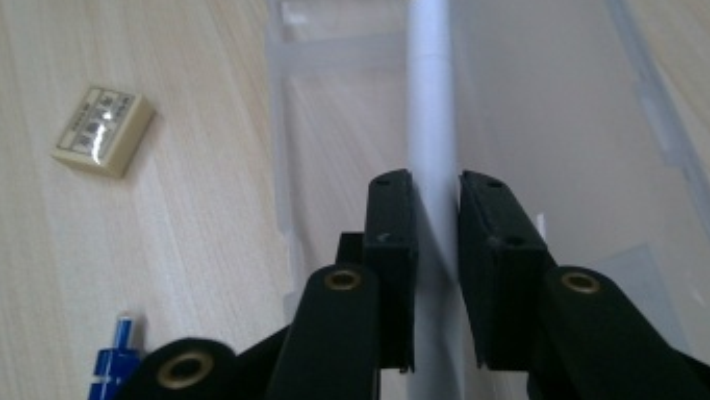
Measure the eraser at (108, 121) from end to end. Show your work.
Real span: about 3.2 cm
Edge pixels: (84, 169), (124, 92)
Span in pixels = sqrt((124 - 84)^2 + (169 - 92)^2) = 87 px
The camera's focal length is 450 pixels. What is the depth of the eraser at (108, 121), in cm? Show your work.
Depth = focal length * real span / span in pixels = 450 * 3.2 / 87 = 16.6 cm
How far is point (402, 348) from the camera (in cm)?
7.2
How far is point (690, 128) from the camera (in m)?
0.196
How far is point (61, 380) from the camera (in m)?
0.145
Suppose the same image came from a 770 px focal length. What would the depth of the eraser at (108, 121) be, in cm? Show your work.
Depth = focal length * real span / span in pixels = 770 * 3.2 / 87 = 28.3 cm
